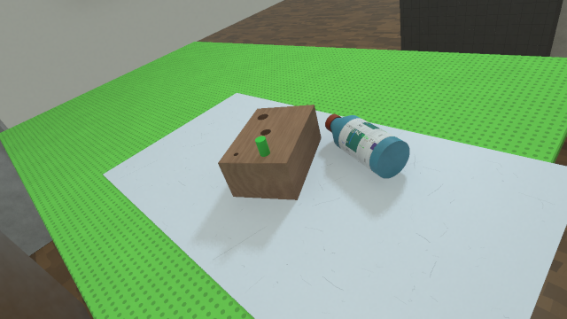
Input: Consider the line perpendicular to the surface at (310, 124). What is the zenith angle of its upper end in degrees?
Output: 89
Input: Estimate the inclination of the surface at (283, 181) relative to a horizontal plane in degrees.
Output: 90
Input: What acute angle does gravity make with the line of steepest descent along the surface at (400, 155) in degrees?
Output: 0
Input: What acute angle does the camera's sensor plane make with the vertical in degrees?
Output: 35
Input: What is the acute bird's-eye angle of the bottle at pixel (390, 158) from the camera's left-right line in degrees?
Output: 63
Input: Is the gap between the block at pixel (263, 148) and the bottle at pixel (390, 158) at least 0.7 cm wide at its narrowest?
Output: Yes.
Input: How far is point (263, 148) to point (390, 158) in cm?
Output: 16.9
